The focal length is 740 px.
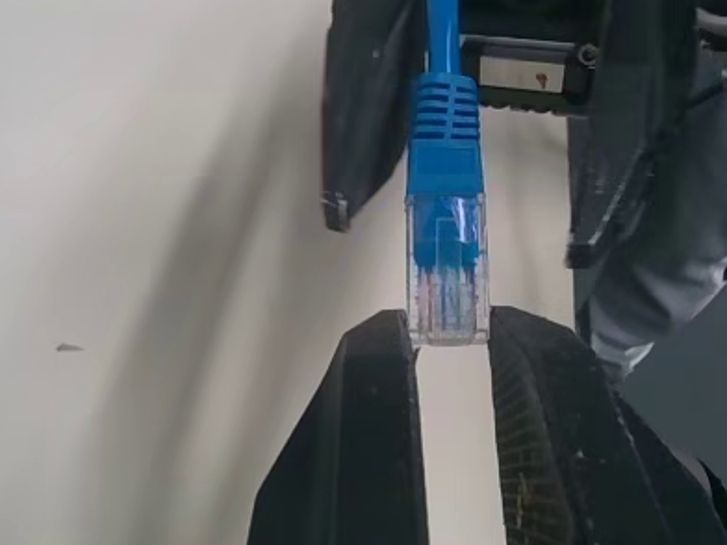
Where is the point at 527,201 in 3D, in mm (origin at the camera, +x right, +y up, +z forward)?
(79, 35, 351)

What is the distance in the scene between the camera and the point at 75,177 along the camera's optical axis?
24.7 centimetres

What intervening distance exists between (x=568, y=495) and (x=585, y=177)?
0.240ft

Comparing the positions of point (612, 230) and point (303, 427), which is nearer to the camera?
point (303, 427)

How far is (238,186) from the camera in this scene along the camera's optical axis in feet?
0.898

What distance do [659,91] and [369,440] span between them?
0.093m

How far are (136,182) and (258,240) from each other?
0.152 ft

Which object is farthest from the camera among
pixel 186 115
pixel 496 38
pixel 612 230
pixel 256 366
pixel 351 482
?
pixel 186 115

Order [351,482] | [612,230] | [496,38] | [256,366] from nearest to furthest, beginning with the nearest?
[351,482], [612,230], [496,38], [256,366]

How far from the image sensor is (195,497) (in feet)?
0.638

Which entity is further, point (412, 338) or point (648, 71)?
point (648, 71)

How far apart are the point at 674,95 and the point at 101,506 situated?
16.1cm

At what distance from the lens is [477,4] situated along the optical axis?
17.0 centimetres

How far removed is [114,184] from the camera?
0.824ft

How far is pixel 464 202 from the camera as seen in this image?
0.327 ft

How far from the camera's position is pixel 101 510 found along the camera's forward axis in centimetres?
18.2

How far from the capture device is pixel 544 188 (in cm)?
36.5

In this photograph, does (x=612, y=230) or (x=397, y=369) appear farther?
(x=612, y=230)

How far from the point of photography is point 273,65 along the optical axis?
0.332 m

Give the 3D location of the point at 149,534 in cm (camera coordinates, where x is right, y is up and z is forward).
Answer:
(-5.3, -6.6, 18.3)

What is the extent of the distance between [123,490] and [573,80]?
0.149m

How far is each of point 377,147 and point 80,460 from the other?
0.120 m

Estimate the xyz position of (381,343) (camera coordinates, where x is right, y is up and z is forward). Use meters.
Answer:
(0.002, -0.008, 0.085)
